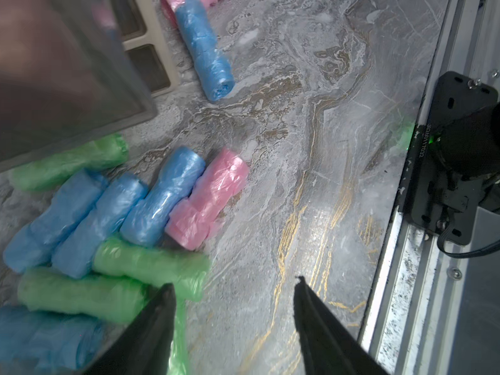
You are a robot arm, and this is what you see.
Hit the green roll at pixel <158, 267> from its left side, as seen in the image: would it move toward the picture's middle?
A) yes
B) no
A

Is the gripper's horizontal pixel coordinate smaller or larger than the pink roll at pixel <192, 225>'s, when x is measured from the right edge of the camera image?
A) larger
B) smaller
B

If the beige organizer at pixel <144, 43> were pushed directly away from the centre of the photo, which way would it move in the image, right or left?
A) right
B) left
B

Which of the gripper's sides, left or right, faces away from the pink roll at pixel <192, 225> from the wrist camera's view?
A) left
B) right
B

